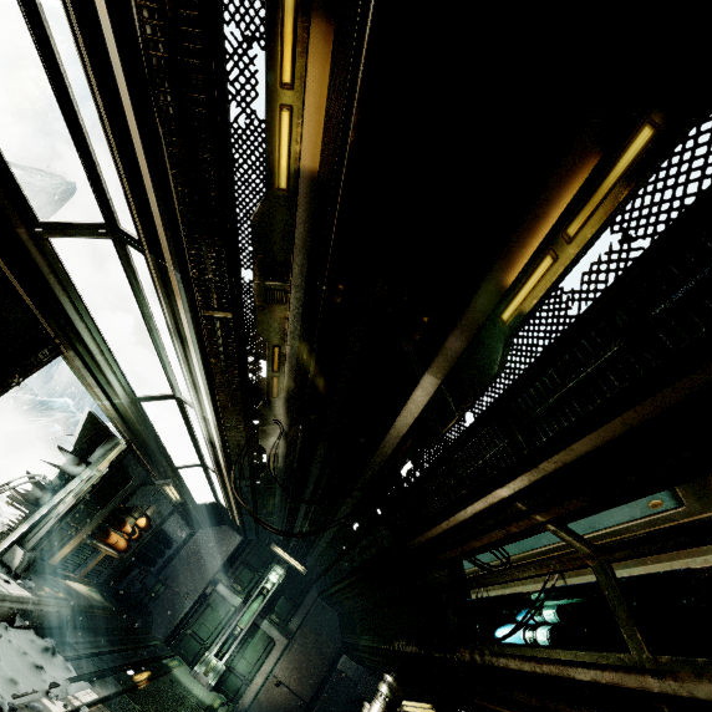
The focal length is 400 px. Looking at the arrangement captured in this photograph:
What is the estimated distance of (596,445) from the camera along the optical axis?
7.96 feet

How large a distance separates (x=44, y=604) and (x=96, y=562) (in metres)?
3.24

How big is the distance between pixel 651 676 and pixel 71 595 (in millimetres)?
10313

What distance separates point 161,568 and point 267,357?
13.5 m

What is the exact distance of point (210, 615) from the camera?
13983 millimetres

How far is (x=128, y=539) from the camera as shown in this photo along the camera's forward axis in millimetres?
11378

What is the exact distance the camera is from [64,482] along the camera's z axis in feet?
26.1

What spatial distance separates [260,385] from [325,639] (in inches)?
504

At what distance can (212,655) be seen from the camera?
42.4ft

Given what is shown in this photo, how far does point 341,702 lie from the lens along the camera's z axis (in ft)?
43.5

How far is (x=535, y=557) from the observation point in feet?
16.8

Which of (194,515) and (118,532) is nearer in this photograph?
(118,532)

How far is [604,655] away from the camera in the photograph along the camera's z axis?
313cm

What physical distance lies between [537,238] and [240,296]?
298 cm

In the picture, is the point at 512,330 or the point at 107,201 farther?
the point at 107,201

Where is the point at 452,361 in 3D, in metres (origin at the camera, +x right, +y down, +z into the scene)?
(0.88, 0.06, 3.61)

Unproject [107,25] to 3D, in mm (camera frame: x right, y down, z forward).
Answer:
(-1496, -1988, 2468)

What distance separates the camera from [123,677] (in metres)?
7.88

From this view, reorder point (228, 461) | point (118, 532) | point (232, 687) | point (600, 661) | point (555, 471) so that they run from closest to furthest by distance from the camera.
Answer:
point (555, 471), point (600, 661), point (228, 461), point (118, 532), point (232, 687)

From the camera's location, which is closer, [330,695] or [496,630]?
[496,630]

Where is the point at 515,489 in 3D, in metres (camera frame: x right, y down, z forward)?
(1.30, 1.09, 3.20)

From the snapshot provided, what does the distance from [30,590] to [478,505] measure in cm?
797

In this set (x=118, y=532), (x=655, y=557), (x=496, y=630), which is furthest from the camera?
(x=118, y=532)
